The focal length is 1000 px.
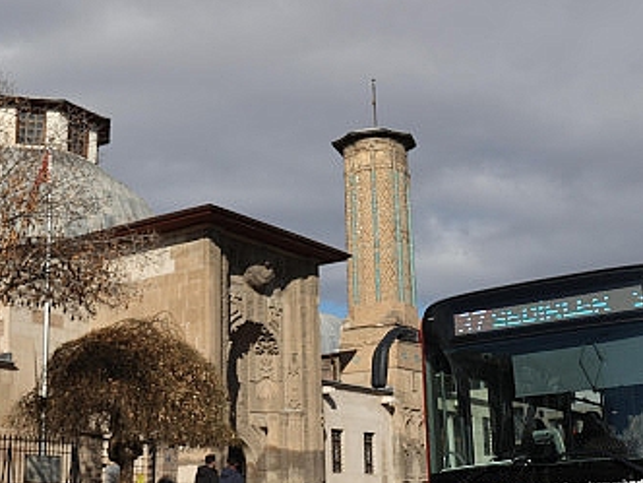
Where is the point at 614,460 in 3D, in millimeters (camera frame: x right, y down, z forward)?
(2367, 1766, 8068)

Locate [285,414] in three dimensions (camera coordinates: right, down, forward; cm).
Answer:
(-121, 581, 3365)

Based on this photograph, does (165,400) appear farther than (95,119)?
No

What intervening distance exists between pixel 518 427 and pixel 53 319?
84.5 ft

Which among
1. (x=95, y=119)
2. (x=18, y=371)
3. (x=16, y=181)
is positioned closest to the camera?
(x=16, y=181)

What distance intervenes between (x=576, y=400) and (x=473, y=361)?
3.68ft

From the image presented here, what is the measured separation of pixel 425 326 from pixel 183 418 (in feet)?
34.1

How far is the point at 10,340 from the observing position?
30.5 meters

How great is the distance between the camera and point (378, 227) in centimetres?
5210

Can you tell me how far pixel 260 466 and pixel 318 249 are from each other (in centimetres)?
788

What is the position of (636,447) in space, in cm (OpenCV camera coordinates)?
(254, 166, 808)

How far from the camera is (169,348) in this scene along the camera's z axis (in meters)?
20.1

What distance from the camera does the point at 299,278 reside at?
3538cm

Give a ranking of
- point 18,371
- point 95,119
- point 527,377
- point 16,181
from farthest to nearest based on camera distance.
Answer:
point 95,119 > point 18,371 > point 16,181 > point 527,377

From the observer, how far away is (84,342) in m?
19.9

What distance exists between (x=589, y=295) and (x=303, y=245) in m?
26.1

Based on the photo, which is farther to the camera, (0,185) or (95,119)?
(95,119)

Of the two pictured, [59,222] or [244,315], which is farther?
[244,315]

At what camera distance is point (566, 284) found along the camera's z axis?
907cm

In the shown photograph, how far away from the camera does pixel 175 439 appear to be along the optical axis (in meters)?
19.1

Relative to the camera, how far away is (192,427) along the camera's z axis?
19213 mm

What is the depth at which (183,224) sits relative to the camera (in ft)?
103

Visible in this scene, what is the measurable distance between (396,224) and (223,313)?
2246 cm
